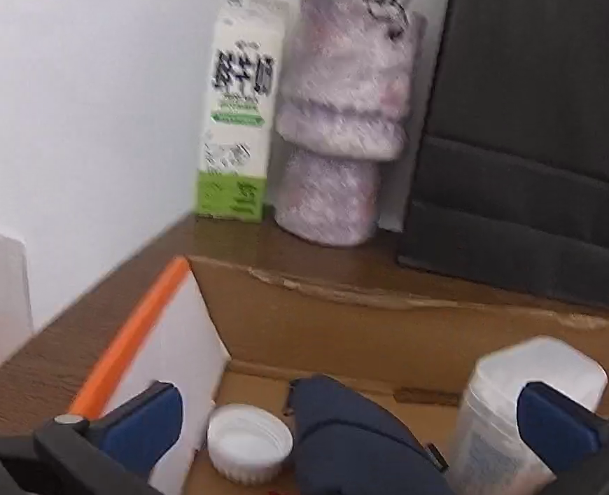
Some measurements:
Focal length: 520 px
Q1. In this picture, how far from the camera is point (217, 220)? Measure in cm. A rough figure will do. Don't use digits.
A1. fifty-six centimetres

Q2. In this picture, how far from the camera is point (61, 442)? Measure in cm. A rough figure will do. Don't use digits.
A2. eight centimetres

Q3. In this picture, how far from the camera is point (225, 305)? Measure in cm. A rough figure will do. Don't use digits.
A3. thirty centimetres

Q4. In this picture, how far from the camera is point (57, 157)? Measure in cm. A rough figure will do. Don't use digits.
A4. seventy-one centimetres

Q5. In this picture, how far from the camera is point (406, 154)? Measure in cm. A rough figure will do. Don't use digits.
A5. fifty-two centimetres

